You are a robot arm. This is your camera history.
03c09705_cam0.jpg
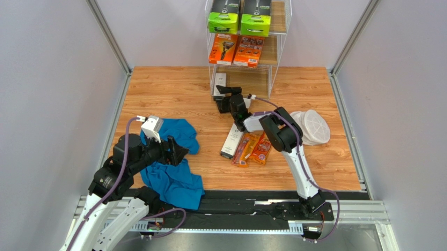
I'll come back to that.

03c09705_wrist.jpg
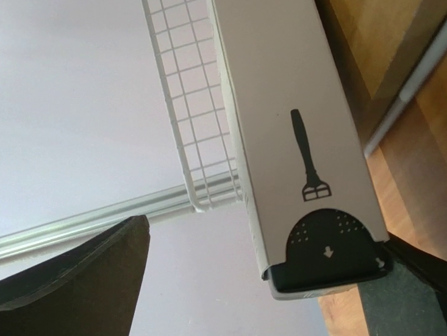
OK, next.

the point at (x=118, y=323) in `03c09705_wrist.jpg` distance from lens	11.9cm
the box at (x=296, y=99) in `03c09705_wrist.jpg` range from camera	12.1cm
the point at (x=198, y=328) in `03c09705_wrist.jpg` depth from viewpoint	64.1cm
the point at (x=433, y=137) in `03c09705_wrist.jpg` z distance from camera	11.1cm
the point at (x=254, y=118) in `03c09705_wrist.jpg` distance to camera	12.1cm
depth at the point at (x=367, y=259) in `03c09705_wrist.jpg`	10.6cm
